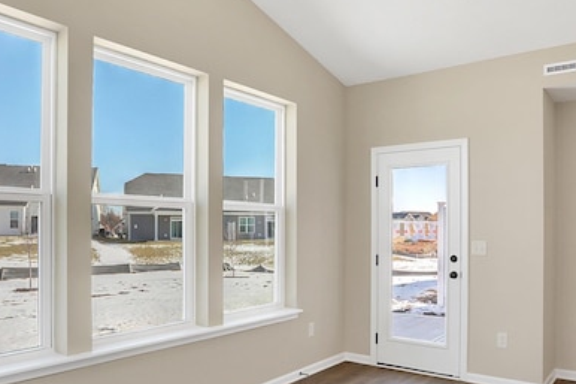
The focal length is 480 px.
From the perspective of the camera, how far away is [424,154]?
178 inches

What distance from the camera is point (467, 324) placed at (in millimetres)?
4117

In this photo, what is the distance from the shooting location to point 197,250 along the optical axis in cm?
350

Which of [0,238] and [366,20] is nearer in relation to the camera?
[0,238]

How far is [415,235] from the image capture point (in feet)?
14.7

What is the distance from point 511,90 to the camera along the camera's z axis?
13.4 feet

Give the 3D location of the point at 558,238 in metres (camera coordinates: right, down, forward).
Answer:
(2.49, 0.43, 4.30)

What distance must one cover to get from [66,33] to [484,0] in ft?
9.18

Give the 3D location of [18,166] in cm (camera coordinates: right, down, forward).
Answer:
(-145, -13, 265)

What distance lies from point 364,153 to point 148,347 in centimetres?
289

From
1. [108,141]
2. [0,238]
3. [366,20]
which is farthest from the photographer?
[366,20]

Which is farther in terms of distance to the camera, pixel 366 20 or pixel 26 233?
pixel 366 20

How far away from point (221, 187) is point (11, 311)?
5.20 ft

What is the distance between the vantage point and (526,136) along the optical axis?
398 centimetres

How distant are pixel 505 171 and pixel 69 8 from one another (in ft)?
11.2

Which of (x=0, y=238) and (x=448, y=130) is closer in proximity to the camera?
(x=0, y=238)

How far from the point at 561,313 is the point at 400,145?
7.02 feet

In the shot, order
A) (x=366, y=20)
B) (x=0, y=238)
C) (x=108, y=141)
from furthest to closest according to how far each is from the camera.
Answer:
(x=366, y=20)
(x=108, y=141)
(x=0, y=238)

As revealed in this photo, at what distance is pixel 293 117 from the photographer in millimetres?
4410

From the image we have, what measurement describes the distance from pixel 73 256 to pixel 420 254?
302 cm

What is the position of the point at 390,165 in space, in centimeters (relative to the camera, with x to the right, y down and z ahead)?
(101, -25, 471)

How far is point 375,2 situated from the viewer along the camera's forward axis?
3.77 meters

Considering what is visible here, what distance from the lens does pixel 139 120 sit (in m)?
3.27
